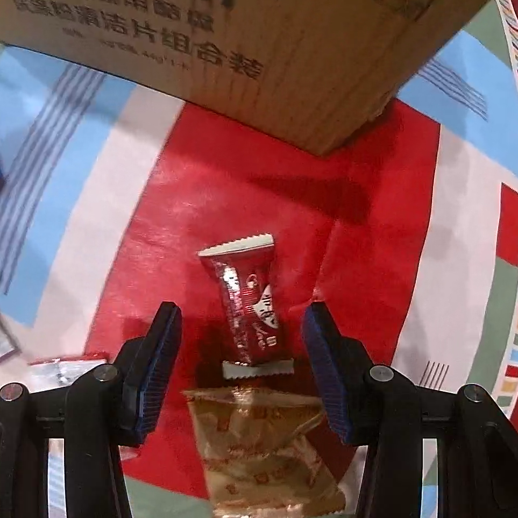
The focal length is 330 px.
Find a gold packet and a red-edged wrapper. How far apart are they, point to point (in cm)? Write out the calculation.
Gold packet: pixel (265, 475), depth ≈ 10.8 cm
Red-edged wrapper: pixel (239, 263), depth ≈ 14.7 cm
Gap across the image ≈ 8.7 cm
Depth gap = 14.7 − 10.8 = 3.9 cm
Total distance = √(gap across the image² + depth gap²) = √(8.7² + 3.9²) = 9.5 cm
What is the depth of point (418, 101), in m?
0.20
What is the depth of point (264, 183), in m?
0.17
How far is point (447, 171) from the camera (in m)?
0.19
